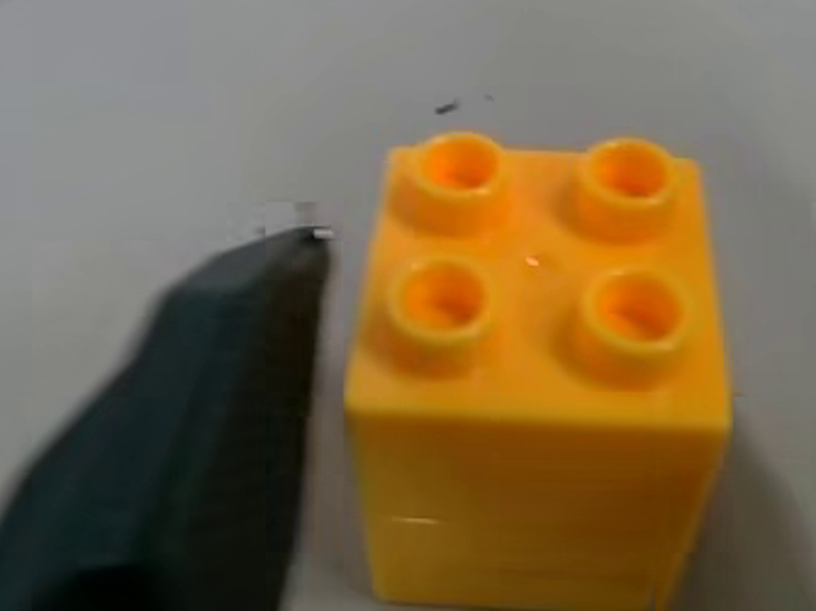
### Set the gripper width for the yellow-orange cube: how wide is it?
The true width of the yellow-orange cube is 3.0 cm.

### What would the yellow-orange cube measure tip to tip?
In the real world, the longest dimension of the yellow-orange cube is about 4.5 cm.

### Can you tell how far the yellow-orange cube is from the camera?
Measured from the camera, the yellow-orange cube is 7.6 cm away.

